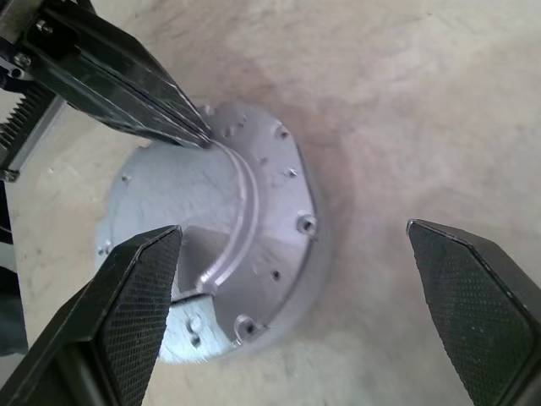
Which object, the surface at (314,118) or the surface at (82,189), has more distance to the camera? Answer: I'd go with the surface at (82,189).
Estimate the distance from the camera to the surface at (357,370). Answer in centimetres. Answer: Looks like 11.2 centimetres.
Which has the larger depth value, the surface at (504,176) or the surface at (224,38)? Answer: It would be the surface at (224,38).
The surface at (15,183) farther than the surface at (402,13) by? Answer in centimetres. Answer: My estimate is 8.2 centimetres.
